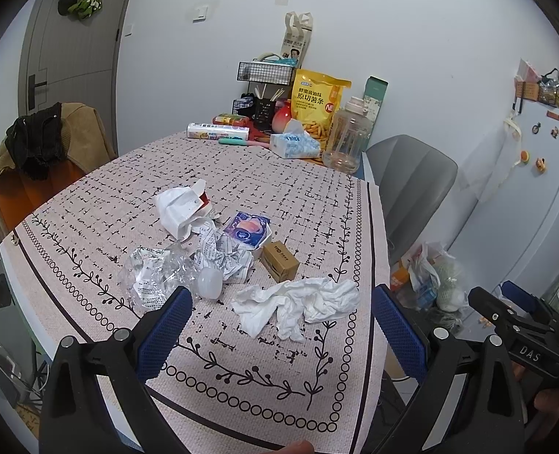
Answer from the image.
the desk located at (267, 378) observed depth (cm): 18.2
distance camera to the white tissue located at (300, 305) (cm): 21.0
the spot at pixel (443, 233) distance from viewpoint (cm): 108.2
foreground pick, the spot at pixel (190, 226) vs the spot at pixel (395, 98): spot at pixel (190, 226)
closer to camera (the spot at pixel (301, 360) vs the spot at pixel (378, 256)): spot at pixel (301, 360)
